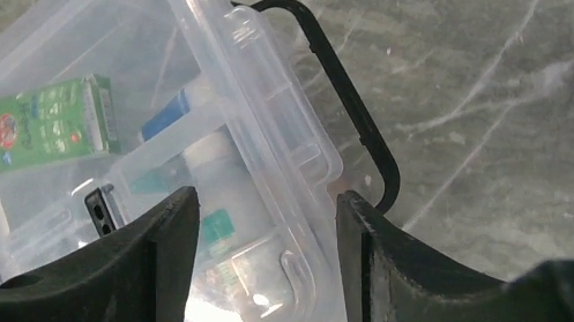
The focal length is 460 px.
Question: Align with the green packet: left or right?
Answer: Left.

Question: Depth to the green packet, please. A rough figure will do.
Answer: 19 centimeters.

